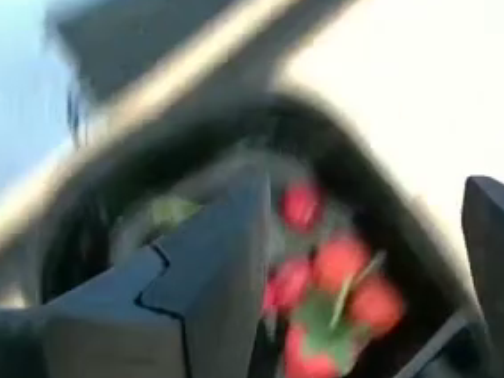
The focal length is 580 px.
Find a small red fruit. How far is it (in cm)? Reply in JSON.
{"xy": [374, 302], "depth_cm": 23.2}
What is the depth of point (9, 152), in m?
1.055
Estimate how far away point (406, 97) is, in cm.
28.8
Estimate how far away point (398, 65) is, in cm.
29.2
